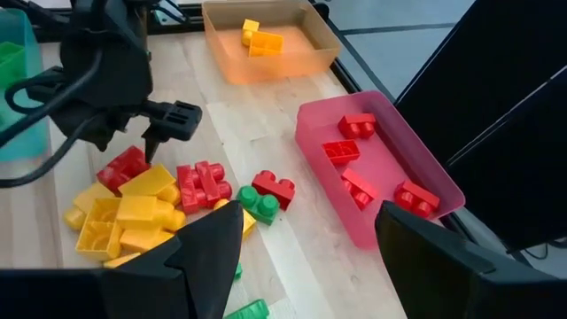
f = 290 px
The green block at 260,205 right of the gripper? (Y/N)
N
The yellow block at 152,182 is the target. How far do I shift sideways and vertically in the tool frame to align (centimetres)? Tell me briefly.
Shift 18.8 cm left and 10.6 cm down.
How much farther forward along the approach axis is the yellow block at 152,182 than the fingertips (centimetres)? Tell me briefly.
25.2 cm more.
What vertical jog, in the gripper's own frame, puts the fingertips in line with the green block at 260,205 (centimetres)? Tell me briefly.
The gripper should go 14.0 cm down.
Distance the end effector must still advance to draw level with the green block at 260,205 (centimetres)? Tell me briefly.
25.5 cm along the approach axis.
